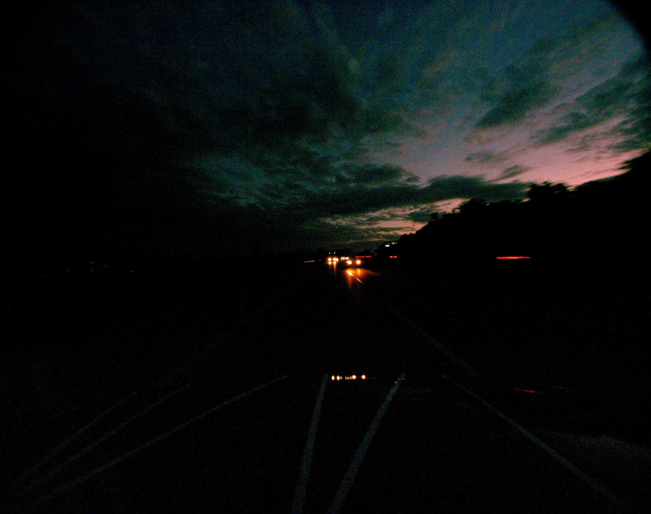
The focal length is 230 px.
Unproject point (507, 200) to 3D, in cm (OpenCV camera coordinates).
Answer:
(4208, -1385, 5325)

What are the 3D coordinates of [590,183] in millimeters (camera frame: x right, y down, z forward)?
(46284, -13303, 40180)

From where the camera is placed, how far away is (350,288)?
11.9 m

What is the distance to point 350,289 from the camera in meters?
11.5

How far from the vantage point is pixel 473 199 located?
61974mm

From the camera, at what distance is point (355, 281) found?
15141 mm

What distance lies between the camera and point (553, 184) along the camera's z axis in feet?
133

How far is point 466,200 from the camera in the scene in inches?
2440

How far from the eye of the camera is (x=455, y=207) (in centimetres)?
6470

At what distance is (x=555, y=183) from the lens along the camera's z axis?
127 ft

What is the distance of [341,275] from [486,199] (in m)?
58.9

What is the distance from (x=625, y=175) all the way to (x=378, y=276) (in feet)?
116

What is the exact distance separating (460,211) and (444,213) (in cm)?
1703

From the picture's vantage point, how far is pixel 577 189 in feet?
137

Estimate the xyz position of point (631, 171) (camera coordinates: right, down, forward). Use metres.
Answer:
(35.00, -10.07, 26.23)
